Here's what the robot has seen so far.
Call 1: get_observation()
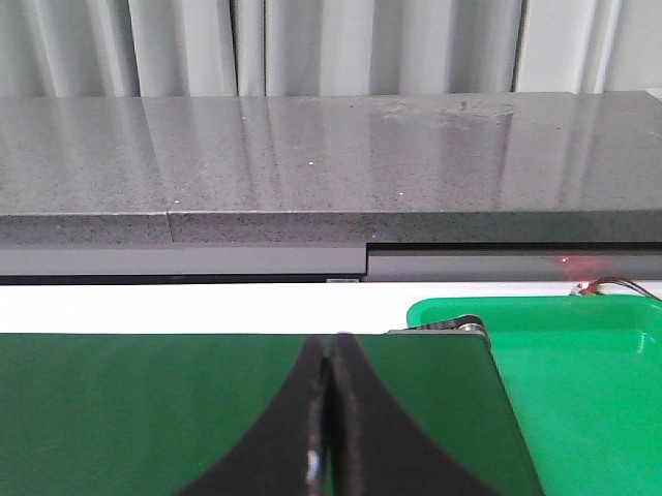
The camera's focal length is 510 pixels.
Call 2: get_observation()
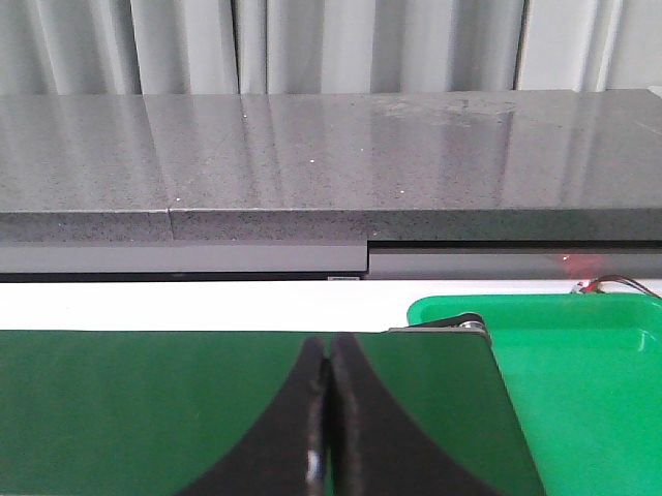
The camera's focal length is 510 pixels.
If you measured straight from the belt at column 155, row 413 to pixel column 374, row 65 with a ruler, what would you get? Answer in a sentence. The straight-line distance between the belt at column 155, row 413 and pixel column 374, row 65 is 939 millimetres.
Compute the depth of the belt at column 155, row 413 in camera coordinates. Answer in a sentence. Seen from the camera, the belt at column 155, row 413 lies at a depth of 336 millimetres.
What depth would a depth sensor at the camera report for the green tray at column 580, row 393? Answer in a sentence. The distance between the lens and the green tray at column 580, row 393 is 440 millimetres.
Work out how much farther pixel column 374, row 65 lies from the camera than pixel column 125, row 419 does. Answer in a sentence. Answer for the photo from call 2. The range offset of pixel column 374, row 65 beyond pixel column 125, row 419 is 777 millimetres.
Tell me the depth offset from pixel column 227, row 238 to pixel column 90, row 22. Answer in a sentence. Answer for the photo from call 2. The camera's distance to pixel column 90, row 22 is greater than its distance to pixel column 227, row 238 by 513 millimetres.
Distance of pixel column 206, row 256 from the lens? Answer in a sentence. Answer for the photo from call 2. The z-distance from the camera to pixel column 206, row 256 is 605 millimetres.
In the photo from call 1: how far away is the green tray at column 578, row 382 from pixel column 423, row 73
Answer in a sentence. In the real scene, pixel column 423, row 73 and the green tray at column 578, row 382 are separated by 835 millimetres, point to point.
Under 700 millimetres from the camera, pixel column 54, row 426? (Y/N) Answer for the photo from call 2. Y
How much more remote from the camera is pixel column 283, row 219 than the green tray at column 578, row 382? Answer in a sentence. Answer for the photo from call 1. The depth of pixel column 283, row 219 minus the depth of the green tray at column 578, row 382 comes out to 116 millimetres.
